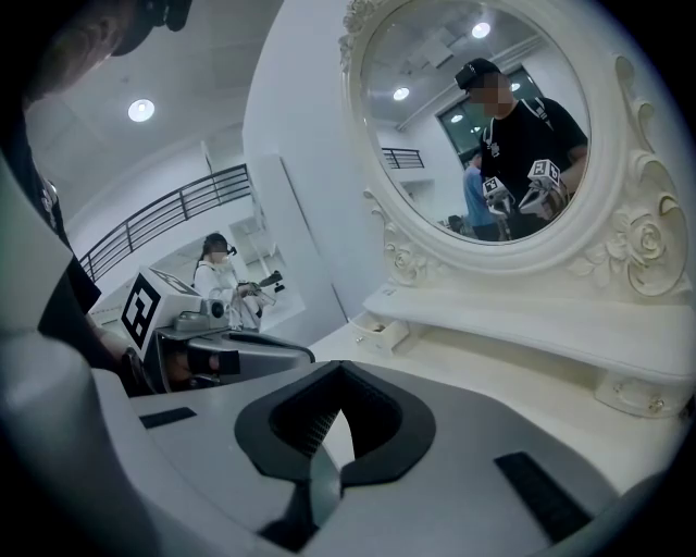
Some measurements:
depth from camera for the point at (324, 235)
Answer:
By my estimate, the point at (324, 235) is 94.2cm from the camera.
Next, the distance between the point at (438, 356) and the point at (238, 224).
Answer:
A string stretched from the point at (438, 356) to the point at (238, 224) would measure 385.6cm.
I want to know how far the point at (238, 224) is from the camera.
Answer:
The camera sees the point at (238, 224) at a depth of 298.3cm.
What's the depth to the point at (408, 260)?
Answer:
From the viewpoint of this photo, the point at (408, 260) is 43.1cm away.
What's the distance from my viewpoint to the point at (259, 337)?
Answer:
From the lens, the point at (259, 337) is about 14.4cm away.
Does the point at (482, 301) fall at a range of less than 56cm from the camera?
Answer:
Yes.
